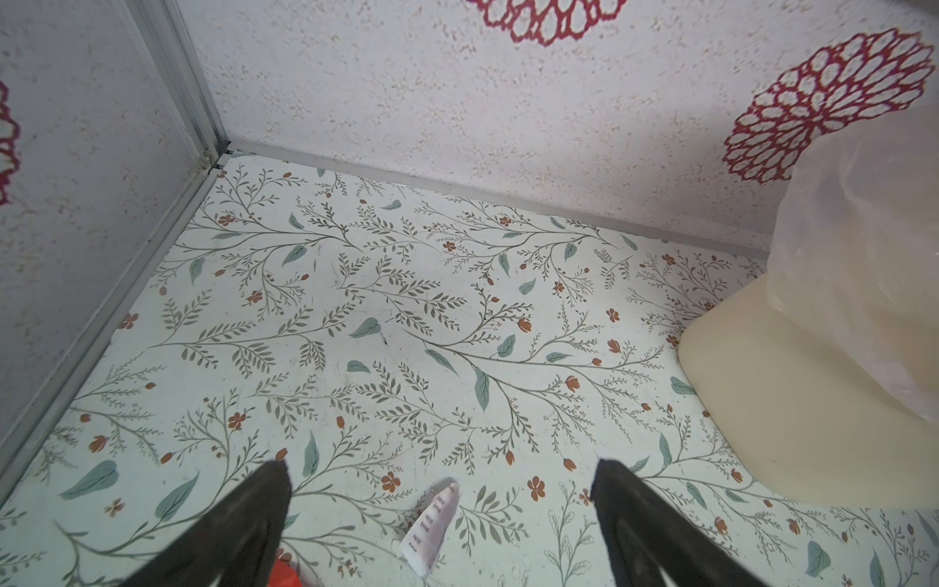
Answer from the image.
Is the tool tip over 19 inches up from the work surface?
No
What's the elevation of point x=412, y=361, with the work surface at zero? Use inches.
Point x=412, y=361 is 0.0 inches above the work surface.
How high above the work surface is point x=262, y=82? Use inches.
Point x=262, y=82 is 2.7 inches above the work surface.
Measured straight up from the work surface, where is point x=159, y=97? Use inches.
Point x=159, y=97 is 2.1 inches above the work surface.
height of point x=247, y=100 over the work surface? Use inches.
Relative to the work surface, the height of point x=247, y=100 is 1.6 inches.
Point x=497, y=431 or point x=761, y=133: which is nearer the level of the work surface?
The one that's lower is point x=497, y=431.
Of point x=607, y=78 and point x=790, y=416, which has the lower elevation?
The one that's lower is point x=790, y=416.
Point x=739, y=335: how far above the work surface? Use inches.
Relative to the work surface, the height of point x=739, y=335 is 3.4 inches.
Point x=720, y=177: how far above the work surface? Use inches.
Measured up from the work surface, point x=720, y=177 is at 2.9 inches.
